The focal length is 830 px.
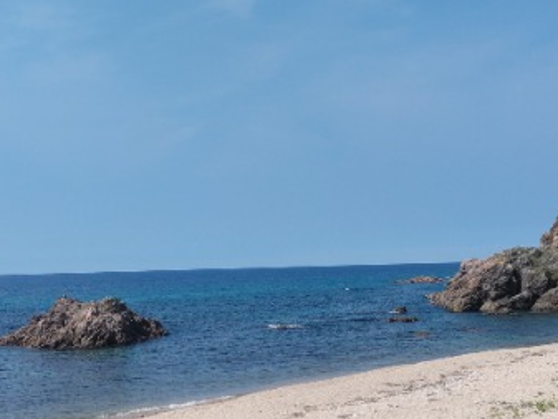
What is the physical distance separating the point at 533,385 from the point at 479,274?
52766 mm

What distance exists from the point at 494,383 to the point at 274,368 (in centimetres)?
1731

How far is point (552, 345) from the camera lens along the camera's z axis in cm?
3780

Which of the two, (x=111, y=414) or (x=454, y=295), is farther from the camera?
(x=454, y=295)

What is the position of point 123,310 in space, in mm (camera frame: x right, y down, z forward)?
(-10270, 6780, 56267)

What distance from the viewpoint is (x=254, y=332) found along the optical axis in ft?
194

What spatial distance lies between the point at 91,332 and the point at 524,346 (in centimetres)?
2709

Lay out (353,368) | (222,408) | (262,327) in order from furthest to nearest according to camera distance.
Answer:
(262,327) > (353,368) > (222,408)

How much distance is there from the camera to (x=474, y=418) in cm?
1718

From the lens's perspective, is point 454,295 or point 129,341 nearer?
point 129,341

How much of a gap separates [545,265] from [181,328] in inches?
1277

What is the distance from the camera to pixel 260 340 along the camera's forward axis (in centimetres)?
5315

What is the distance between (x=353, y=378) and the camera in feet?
102

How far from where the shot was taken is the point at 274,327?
62421 millimetres

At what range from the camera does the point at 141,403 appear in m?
30.7

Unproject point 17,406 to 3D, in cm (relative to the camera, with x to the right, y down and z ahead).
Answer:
(-954, 726, 3120)

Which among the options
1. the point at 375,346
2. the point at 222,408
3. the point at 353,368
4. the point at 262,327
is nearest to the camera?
the point at 222,408

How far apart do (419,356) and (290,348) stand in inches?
354

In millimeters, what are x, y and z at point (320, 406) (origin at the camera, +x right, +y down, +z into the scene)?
(1248, 5898, 24591)

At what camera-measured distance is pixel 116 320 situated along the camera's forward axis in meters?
54.6

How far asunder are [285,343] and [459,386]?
2708 cm

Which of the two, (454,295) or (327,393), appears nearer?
(327,393)

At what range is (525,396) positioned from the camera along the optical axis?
63.6 ft
